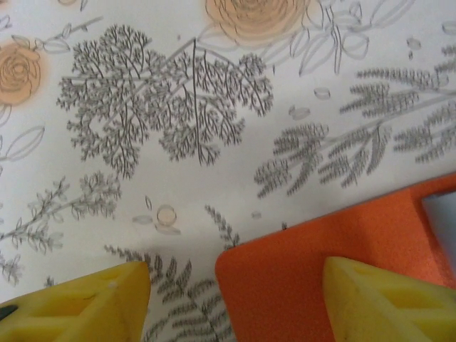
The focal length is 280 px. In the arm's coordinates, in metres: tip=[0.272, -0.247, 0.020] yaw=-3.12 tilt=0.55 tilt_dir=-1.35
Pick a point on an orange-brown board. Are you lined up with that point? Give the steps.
Orange-brown board: at (269, 276)
Spot straight below the gripper: (237, 269)
Gap right in the image ≈ 0.011 m
Gap up in the image ≈ -0.002 m
Image right, in the arm's axes = (cos(yaw), sin(yaw)) = (cos(-3.12), sin(-3.12)) = (-1.000, -0.022)
Image up, in the arm's axes = (-sin(yaw), cos(yaw)) = (0.022, -1.000)
Move = gap right * image right + gap up * image up = 0.011 * (-1.000, -0.022) + (-0.002) * (0.022, -1.000) = (-0.011, 0.002) m
Target = tip + move = (0.272, -0.247) + (-0.011, 0.002) = (0.261, -0.245) m
Distance to move = sqrt((-0.011)^2 + 0.002^2) = 0.011 m
Lined up (within 0.02 m)? 0.011 < 0.02, so yes
